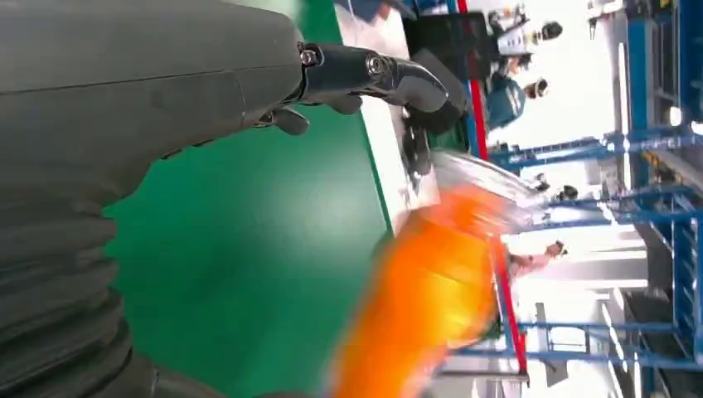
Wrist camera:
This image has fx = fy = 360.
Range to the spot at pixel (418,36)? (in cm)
Approximately 207.2 cm.
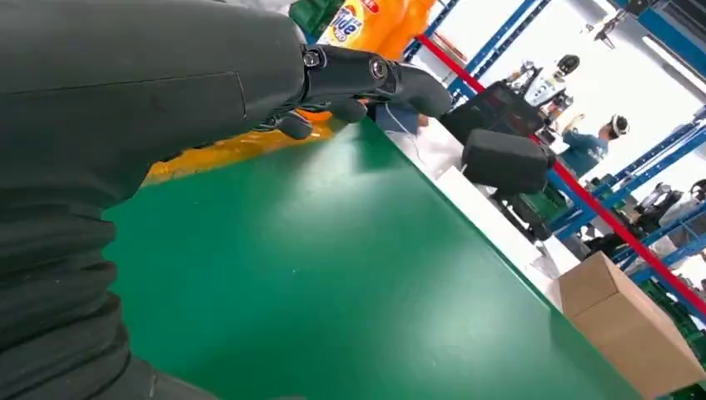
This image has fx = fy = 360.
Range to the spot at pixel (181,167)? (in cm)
Approximately 35.7 cm.
